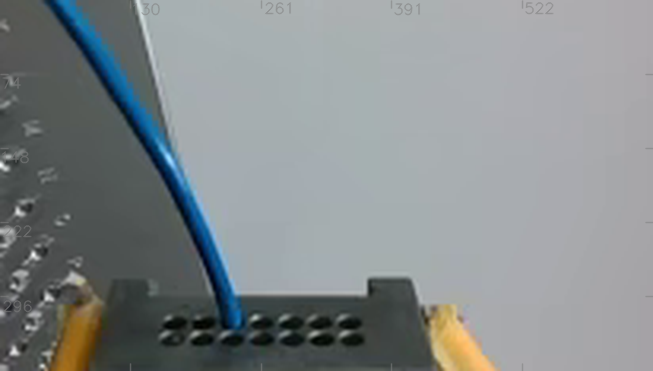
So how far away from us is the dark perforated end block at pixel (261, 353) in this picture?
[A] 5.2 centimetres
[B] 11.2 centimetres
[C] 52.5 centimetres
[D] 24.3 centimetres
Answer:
B
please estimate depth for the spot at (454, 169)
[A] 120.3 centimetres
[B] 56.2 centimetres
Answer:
A
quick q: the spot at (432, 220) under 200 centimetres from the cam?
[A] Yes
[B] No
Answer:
A
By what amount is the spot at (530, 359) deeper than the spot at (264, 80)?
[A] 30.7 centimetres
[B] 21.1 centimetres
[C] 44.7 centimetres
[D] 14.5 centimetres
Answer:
A
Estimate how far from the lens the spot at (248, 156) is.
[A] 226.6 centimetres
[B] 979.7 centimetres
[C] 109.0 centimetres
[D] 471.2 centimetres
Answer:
C
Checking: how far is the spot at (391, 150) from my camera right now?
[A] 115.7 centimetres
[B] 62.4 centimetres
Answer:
A
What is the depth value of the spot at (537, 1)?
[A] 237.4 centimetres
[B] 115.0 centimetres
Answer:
B
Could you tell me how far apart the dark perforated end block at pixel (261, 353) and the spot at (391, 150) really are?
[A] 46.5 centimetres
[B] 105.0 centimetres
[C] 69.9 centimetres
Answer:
B
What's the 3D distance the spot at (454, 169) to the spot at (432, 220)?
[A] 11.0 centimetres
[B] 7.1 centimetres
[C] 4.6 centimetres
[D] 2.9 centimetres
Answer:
B
